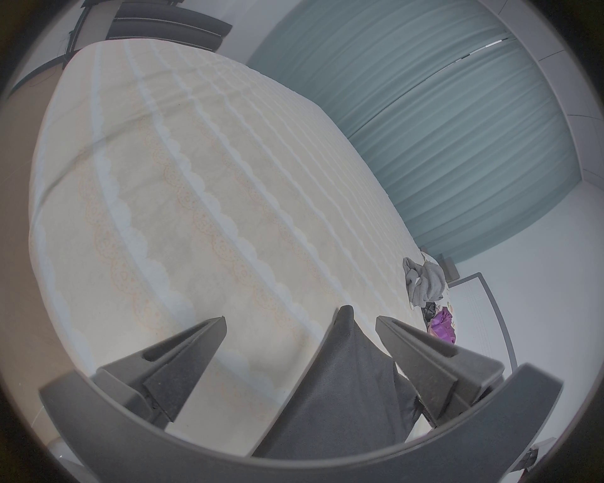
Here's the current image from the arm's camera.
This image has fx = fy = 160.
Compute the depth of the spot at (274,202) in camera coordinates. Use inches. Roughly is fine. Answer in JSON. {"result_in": 8}
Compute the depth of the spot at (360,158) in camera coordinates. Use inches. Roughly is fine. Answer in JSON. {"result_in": 41}
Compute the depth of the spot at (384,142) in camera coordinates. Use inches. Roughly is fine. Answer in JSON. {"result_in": 48}
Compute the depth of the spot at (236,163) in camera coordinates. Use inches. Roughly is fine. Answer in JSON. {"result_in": 8}
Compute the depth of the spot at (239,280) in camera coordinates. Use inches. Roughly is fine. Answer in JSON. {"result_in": 5}
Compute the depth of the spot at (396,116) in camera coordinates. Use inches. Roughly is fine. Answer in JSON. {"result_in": 42}
